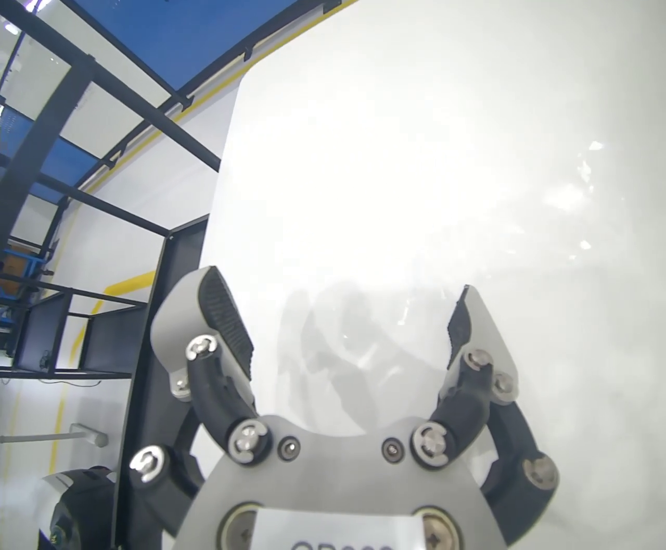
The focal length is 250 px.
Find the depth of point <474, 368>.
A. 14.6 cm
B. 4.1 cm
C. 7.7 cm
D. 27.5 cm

C.

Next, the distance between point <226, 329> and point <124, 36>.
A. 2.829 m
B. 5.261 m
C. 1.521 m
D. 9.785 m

A.

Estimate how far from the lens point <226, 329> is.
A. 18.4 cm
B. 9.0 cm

B.

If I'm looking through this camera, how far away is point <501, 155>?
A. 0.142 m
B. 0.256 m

A.

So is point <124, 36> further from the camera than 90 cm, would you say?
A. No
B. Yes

B.

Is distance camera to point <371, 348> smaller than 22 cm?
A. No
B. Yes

B.

